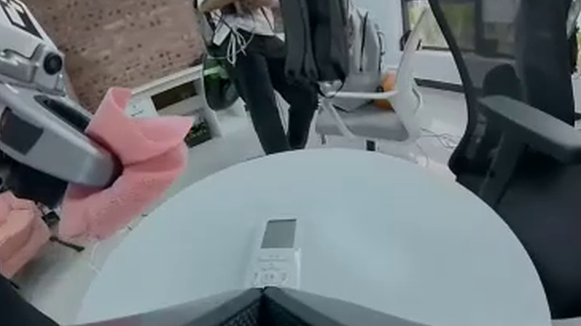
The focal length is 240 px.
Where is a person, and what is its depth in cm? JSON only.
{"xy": [244, 8], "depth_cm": 98.0}
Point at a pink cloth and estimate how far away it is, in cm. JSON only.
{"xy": [142, 186], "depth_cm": 12.9}
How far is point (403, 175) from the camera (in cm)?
29.8
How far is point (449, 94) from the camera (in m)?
2.330
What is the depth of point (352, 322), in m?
0.073
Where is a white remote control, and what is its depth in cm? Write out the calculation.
Position in the image: (274, 253)
Endpoints: (257, 252), (300, 252)
Apparent span = 300 - 257 = 43 px
True span ≈ 4.4 cm
Depth = focal length × true span / apparent span = 240 × 4.4 / 43 = 24.6 cm
